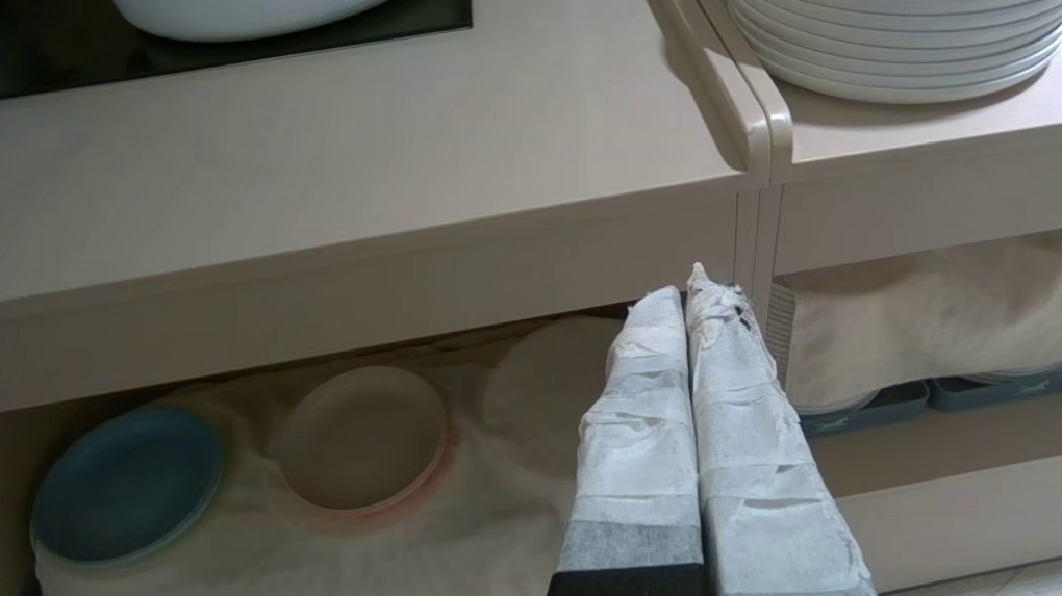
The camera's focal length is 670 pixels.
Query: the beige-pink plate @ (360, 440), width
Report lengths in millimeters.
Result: ~193 millimeters
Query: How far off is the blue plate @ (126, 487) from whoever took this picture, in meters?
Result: ~0.776 meters
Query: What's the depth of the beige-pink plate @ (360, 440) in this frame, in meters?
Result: ~0.798 meters
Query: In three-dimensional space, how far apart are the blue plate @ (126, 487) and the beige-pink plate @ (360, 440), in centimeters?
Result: ~27.5 centimeters
